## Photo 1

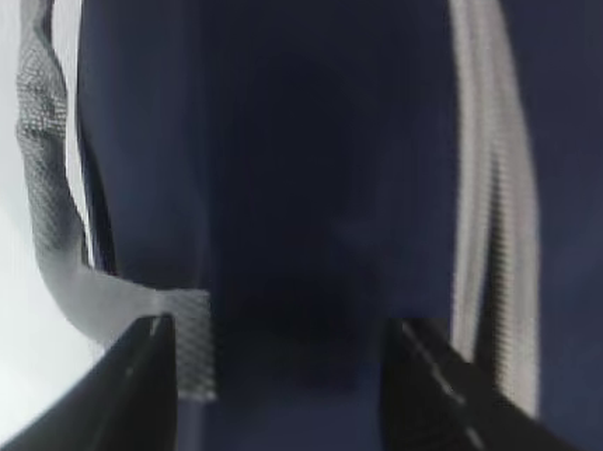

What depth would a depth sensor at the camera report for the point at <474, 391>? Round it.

around 9 centimetres

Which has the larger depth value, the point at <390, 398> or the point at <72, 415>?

the point at <390, 398>

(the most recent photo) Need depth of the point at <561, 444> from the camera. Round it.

around 8 centimetres

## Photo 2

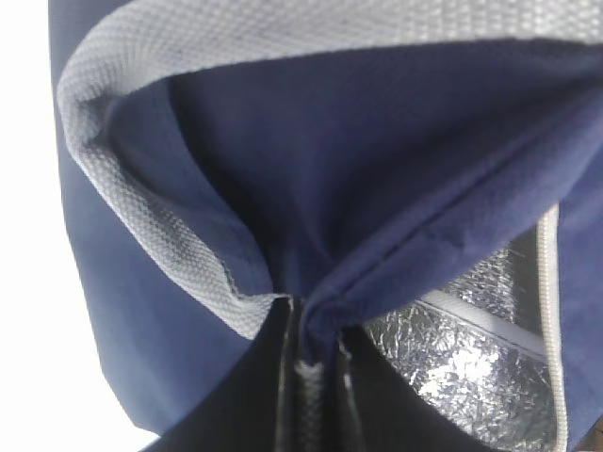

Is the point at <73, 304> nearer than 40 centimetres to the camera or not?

yes

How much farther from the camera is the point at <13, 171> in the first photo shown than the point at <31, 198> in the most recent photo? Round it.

10 centimetres

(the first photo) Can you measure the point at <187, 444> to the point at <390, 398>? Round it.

around 4 centimetres

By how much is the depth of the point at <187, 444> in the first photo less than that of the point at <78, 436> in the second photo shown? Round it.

18 centimetres

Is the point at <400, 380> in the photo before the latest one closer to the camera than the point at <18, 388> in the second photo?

yes

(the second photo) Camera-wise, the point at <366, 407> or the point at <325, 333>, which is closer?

the point at <366, 407>

